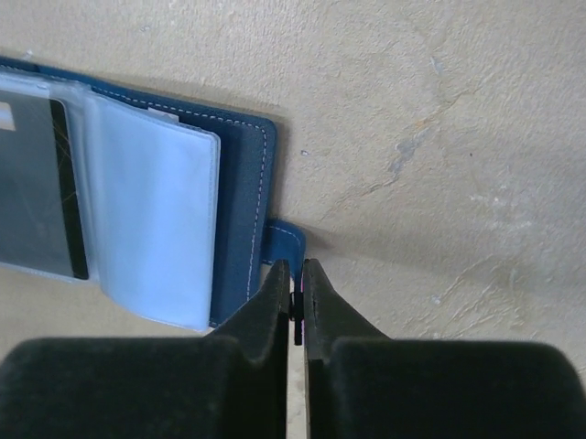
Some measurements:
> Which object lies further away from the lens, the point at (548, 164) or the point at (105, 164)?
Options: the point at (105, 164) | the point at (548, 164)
the point at (105, 164)
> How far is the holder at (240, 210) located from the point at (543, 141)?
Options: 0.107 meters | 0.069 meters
0.107 meters
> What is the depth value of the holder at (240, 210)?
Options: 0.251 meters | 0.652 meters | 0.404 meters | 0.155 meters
0.155 meters
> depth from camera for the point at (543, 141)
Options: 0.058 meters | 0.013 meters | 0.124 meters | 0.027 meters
0.124 meters
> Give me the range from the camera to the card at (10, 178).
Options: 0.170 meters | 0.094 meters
0.170 meters
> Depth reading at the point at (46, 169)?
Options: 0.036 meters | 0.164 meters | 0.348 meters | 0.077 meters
0.164 meters
